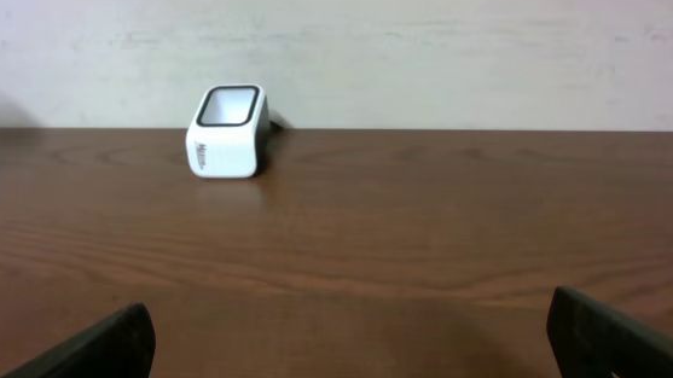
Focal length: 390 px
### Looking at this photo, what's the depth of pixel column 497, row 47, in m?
0.531m

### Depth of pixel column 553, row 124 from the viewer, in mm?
577mm

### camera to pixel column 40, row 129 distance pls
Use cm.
68.5cm

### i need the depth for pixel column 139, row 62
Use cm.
60.8cm

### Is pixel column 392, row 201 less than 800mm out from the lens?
yep

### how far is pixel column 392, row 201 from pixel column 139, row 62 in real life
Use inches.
18.0in

